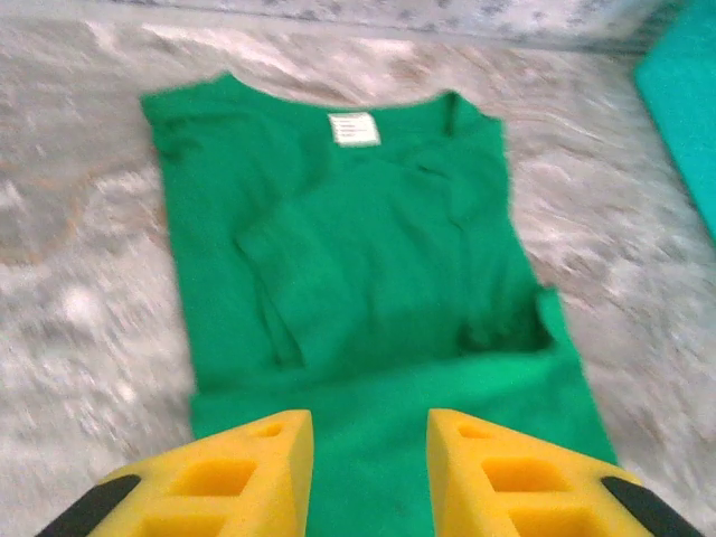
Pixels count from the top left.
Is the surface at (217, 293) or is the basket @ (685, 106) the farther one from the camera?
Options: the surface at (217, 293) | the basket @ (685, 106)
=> the basket @ (685, 106)
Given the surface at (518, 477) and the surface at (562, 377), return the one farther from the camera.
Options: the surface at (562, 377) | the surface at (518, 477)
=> the surface at (562, 377)
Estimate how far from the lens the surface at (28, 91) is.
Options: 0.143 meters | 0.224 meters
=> 0.224 meters
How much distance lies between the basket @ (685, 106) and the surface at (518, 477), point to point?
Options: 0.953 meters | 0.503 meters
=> 0.503 meters
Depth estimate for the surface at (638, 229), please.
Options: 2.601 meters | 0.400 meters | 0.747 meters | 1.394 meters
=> 0.400 meters
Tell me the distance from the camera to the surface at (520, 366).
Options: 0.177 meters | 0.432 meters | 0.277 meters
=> 0.277 meters
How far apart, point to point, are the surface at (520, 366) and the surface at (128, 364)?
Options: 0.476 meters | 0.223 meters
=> 0.223 meters
